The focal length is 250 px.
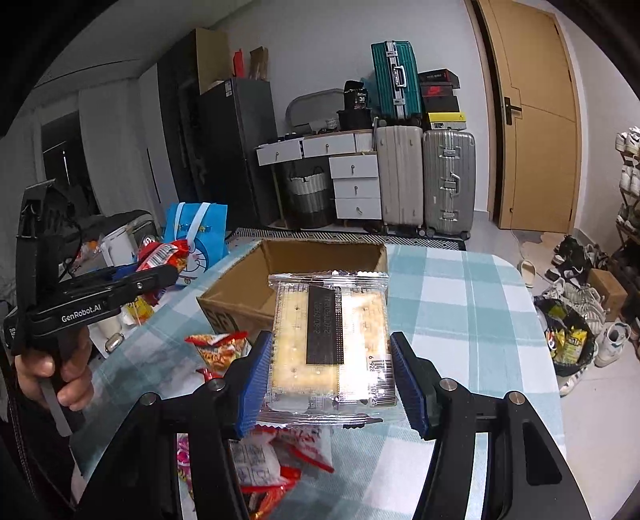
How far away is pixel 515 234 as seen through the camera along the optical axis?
179.0cm

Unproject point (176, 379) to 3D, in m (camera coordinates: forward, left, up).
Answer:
(0.304, 0.242, -0.160)

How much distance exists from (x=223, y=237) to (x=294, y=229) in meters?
1.785

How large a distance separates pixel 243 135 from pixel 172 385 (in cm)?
240.6

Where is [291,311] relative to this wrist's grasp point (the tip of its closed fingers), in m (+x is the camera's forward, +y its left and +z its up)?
(-0.024, 0.019, 0.022)

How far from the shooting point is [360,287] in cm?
11.4

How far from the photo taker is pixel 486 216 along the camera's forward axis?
2079 millimetres

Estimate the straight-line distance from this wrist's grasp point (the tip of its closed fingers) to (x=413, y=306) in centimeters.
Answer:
30.2

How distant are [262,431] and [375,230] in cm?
213.0

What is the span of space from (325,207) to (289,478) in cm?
232.3

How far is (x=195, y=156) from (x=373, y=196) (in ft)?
7.352

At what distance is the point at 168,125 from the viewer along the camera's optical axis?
2.296 metres

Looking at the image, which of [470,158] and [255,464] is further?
[470,158]

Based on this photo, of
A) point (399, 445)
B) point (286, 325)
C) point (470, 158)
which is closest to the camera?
point (286, 325)

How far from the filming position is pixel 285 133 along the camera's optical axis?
2469mm

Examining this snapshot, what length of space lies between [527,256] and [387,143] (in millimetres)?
1443

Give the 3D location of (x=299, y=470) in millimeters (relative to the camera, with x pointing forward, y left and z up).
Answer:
(183, 31, -187)

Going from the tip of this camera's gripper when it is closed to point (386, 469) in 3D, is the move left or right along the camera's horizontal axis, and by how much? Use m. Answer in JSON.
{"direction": "right", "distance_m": 0.053}

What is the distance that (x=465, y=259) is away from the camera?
1.654 feet

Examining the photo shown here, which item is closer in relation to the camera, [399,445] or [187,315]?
[399,445]

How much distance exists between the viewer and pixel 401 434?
8.50 inches

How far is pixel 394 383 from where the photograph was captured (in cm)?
8.8

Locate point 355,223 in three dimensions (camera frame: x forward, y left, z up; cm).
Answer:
(230.6, -22.9, 51.3)

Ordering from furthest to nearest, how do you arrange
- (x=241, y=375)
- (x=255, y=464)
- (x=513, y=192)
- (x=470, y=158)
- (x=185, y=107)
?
1. (x=185, y=107)
2. (x=513, y=192)
3. (x=470, y=158)
4. (x=255, y=464)
5. (x=241, y=375)

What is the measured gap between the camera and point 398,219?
205.3cm

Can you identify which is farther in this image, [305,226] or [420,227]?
[305,226]

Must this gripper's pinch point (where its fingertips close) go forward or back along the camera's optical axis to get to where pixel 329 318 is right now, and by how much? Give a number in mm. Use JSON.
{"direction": "back", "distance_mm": 26}
